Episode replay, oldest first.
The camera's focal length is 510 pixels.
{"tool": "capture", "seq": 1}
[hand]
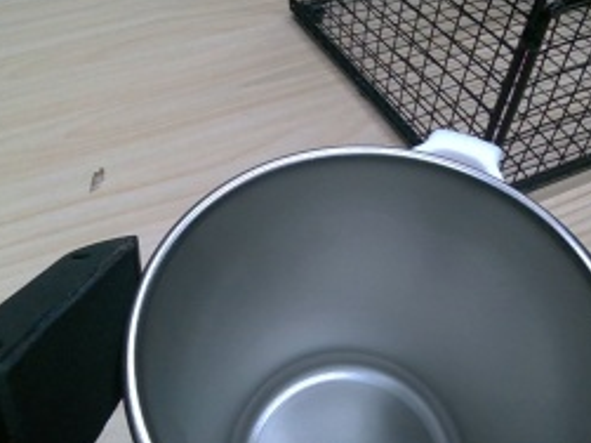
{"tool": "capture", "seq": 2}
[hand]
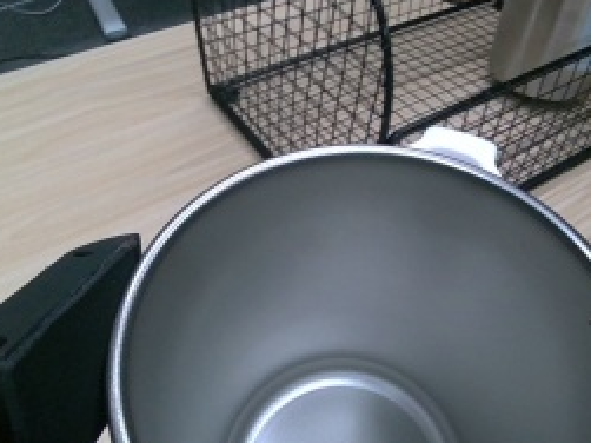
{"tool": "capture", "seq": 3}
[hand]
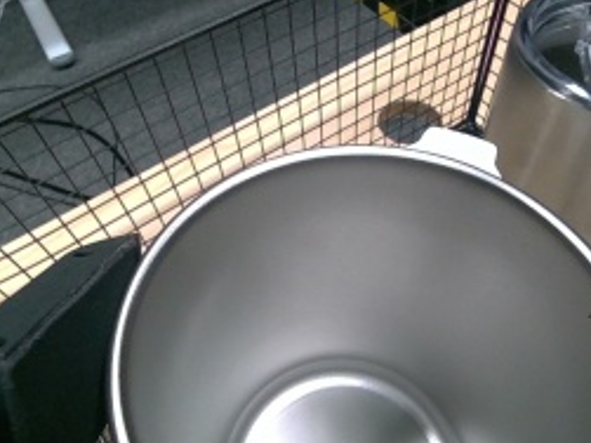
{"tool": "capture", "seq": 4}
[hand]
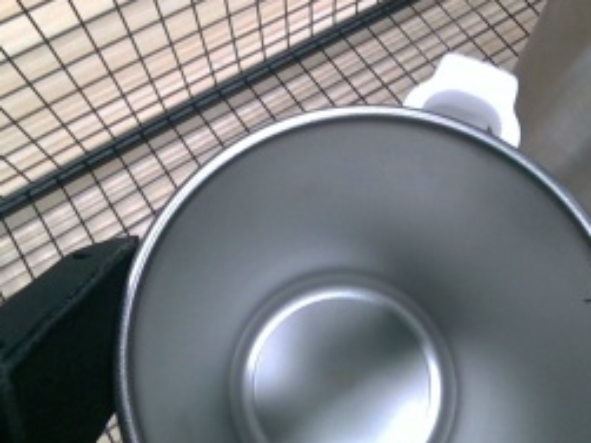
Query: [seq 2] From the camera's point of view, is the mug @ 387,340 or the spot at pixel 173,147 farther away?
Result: The spot at pixel 173,147, by depth.
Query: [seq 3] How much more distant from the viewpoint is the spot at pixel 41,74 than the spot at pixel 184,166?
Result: It's 1098 millimeters farther away.
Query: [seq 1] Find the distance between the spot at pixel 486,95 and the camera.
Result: The depth is 289 millimeters.
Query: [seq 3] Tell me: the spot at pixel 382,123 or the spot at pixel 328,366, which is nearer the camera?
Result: That would be the spot at pixel 328,366.
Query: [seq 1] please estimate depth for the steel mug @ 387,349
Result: Estimated at 123 millimeters.
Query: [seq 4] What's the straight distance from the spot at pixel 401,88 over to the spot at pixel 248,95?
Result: Around 69 millimeters.
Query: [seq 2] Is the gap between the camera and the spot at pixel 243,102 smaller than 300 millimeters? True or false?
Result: False
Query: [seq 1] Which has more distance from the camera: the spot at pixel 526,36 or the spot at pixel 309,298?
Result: I'd go with the spot at pixel 526,36.
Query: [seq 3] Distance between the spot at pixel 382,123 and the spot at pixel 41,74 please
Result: My estimate is 1378 millimeters.
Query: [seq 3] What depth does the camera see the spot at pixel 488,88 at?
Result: It's roughly 404 millimeters from the lens.
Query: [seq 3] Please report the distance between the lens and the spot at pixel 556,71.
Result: 153 millimeters from the camera.
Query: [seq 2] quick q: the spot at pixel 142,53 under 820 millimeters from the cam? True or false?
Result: True
